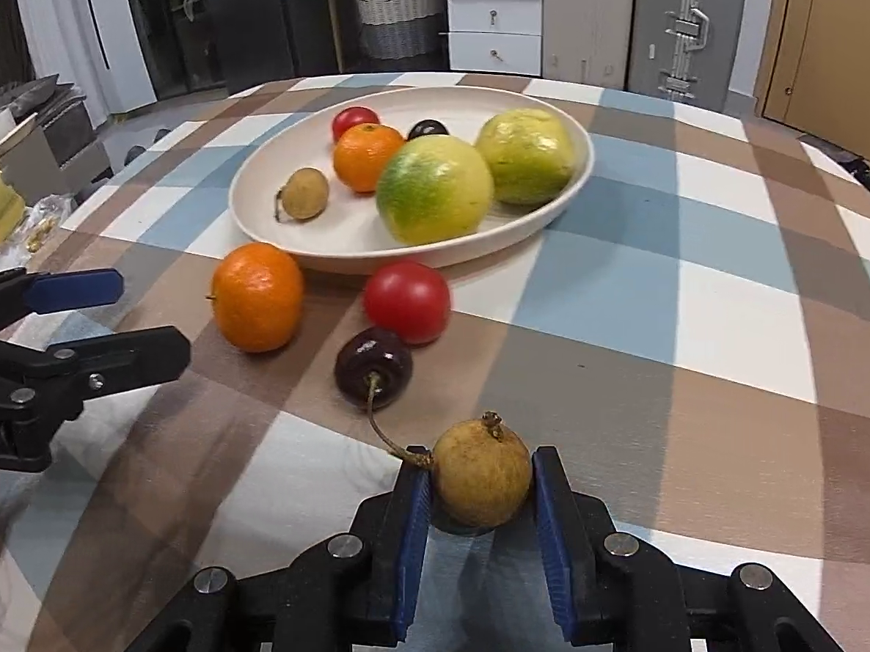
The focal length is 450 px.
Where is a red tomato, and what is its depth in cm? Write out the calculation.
Location: (407, 296)
Edge pixels: (371, 277), (447, 322)
Size in the image = sqrt((447 - 371)^2 + (322 - 277)^2) = 88 px
Real size: about 3.1 cm
Depth = focal length * real size / size in the image = 450 * 3.1 / 88 = 15.9 cm
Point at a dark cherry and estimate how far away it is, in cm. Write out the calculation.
Location: (378, 356)
Edge pixels: (345, 394), (402, 342)
Size in the image = sqrt((402 - 345)^2 + (394 - 342)^2) = 77 px
Real size: about 2.6 cm
Depth = focal length * real size / size in the image = 450 * 2.6 / 77 = 15.2 cm
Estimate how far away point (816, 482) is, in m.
0.123
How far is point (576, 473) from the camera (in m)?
0.134
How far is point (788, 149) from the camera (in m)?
0.297
